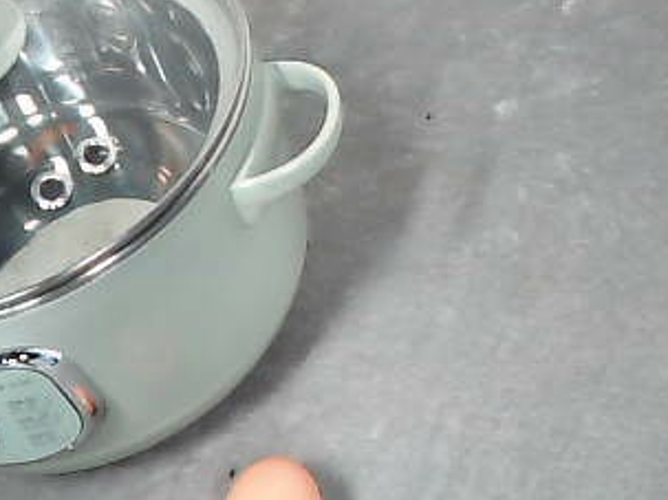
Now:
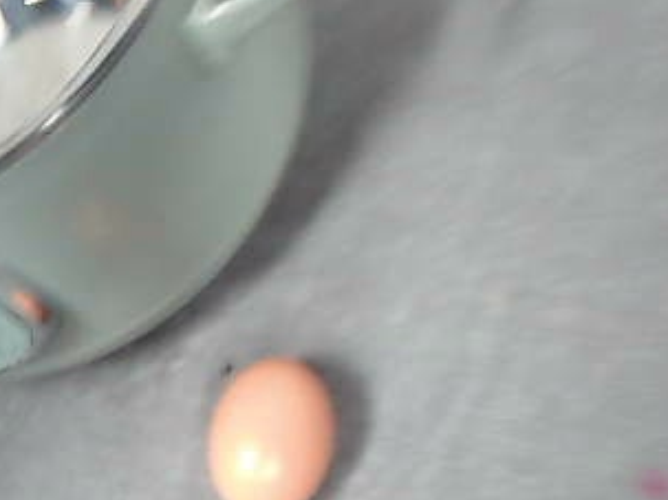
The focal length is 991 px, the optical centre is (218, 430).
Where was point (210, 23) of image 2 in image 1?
[249, 188]
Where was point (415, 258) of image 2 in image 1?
[387, 390]
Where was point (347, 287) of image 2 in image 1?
[332, 410]
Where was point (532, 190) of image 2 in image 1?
[479, 341]
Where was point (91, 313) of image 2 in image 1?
[129, 413]
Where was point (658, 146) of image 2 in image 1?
[575, 312]
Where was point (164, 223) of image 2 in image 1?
[194, 342]
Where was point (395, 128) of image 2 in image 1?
[370, 293]
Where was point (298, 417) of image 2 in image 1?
out of view
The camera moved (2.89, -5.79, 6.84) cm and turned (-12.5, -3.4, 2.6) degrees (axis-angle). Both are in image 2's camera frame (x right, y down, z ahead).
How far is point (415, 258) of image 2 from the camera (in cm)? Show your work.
Match in image 1: (387, 390)
Lens distortion: small
With the camera's turn undone = (387, 390) rotated by (12.5, 3.4, -2.6) degrees = (448, 157)
Parallax in y = 157 - 258 = -101 px
Pixels from centre = 157 - 430 = -273 px
Depth = (focal length · move down - pixels from centre · move ahead) / parallax = (991 · (-5.79) - (-273) · 6.84) / (-101) = (-5737.89 - (-1867.32)) / (-101) = -3870.57 / (-101) = 38.3 cm
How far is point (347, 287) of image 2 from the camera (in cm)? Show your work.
Match in image 1: (332, 410)
Lens distortion: small
With the camera's turn undone = (332, 410) rotated by (12.5, 3.4, -2.6) degrees = (390, 181)
Parallax in y = 181 - 287 = -106 px
Pixels from centre = 181 - 430 = -249 px
Depth = (focal length · move down - pixels from centre · move ahead) / parallax = (991 · (-5.79) - (-249) · 6.84) / (-106) = (-5737.89 - (-1703.16)) / (-106) = -4034.73 / (-106) = 38.1 cm
